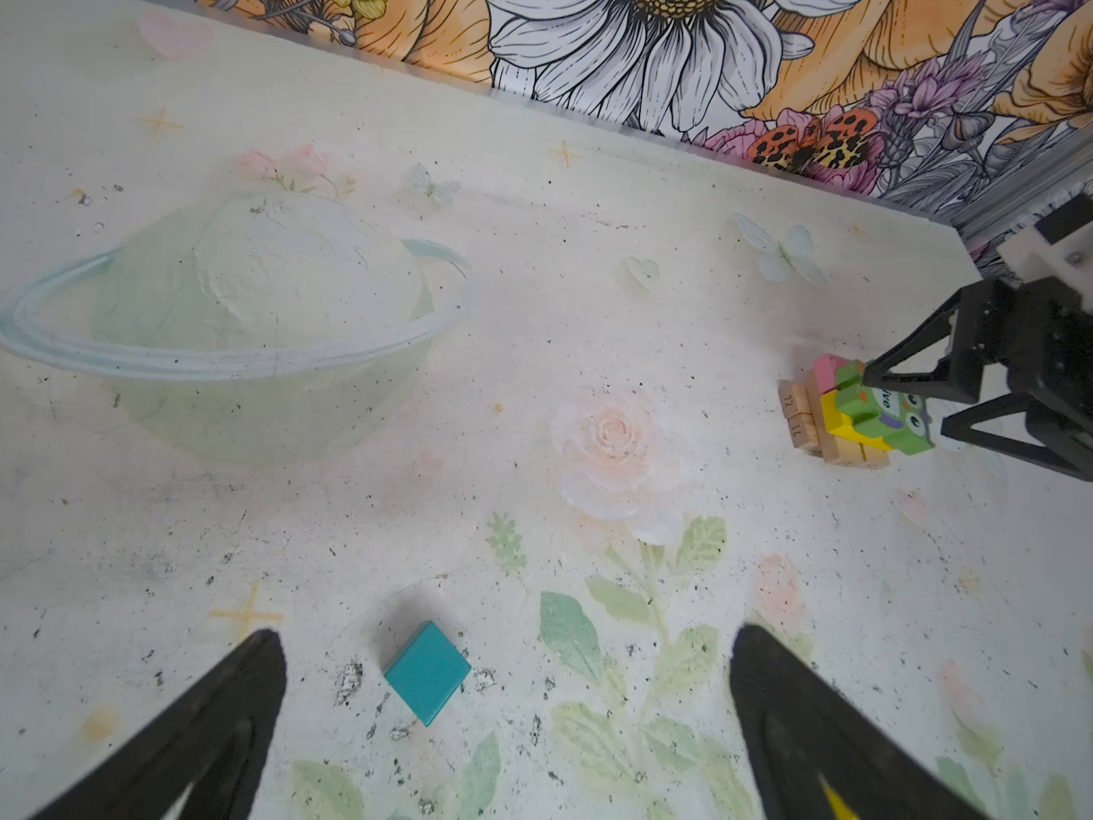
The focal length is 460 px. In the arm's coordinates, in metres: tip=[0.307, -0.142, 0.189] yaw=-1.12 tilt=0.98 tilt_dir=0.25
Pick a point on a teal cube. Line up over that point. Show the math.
Teal cube: at (429, 670)
Where the gripper would land: (419, 658)
Gap right in the image ≈ 0.005 m
Gap up in the image ≈ -0.005 m
Image right, in the arm's axes = (cos(yaw), sin(yaw)) = (cos(-1.12), sin(-1.12)) = (0.436, -0.900)
Image up, in the arm's axes = (-sin(yaw), cos(yaw)) = (0.900, 0.436)
Move = gap right × image right + gap up × image up = 0.005 × (0.436, -0.900) + (-0.005) × (0.900, 0.436) = (-0.002, -0.007) m
New position = tip + move = (0.307, -0.142) + (-0.002, -0.007) = (0.305, -0.149) m
Distance to move = √((-0.002)² + (-0.007)²) = 0.007 m
Lined up already (within 0.02 m)? 0.007 < 0.02, so yes
